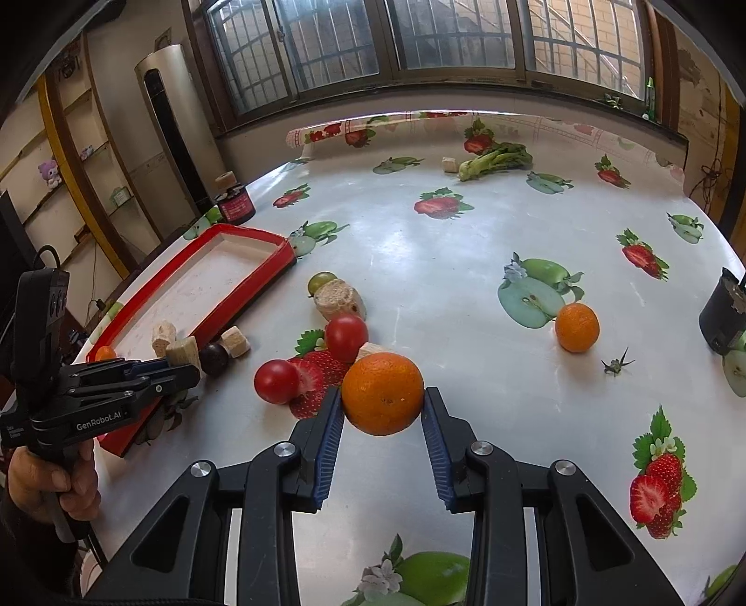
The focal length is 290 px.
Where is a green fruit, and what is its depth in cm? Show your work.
Position in the image: (325, 276)
Endpoints: (307, 289), (331, 272)
Size in the image = sqrt((331 - 307)**2 + (289 - 272)**2) = 29 px
Actual size ~ 2.5 cm
Distance from the camera = focal length * actual size / size in the image = 290 * 2.5 / 29 = 25.0 cm
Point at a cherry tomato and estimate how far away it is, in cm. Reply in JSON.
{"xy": [275, 379], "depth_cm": 18.0}
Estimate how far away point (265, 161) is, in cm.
163.1
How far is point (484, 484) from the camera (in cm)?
6.4
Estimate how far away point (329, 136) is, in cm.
49.1
